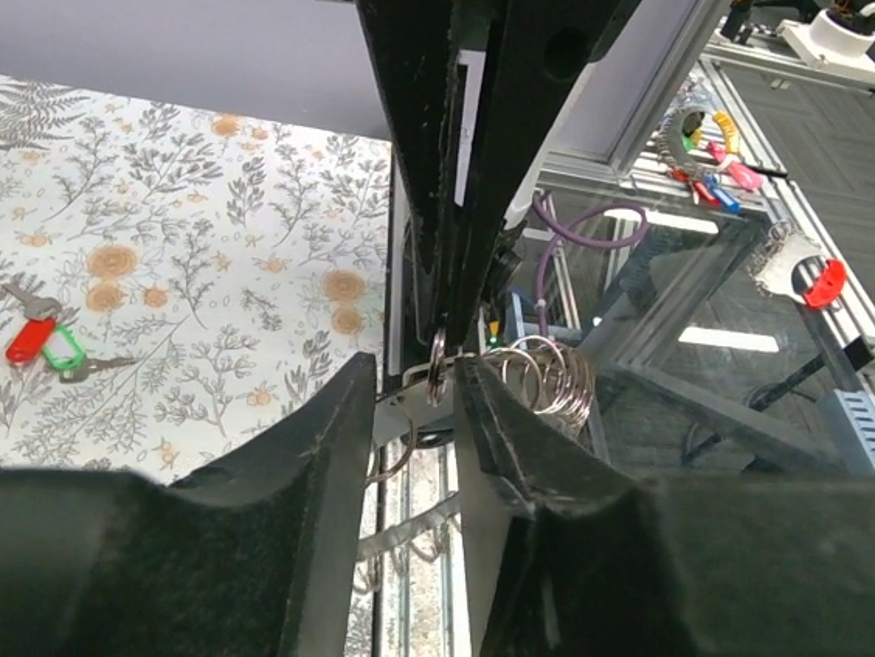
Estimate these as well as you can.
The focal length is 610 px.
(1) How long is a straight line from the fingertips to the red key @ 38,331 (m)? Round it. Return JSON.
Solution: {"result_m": 0.43}
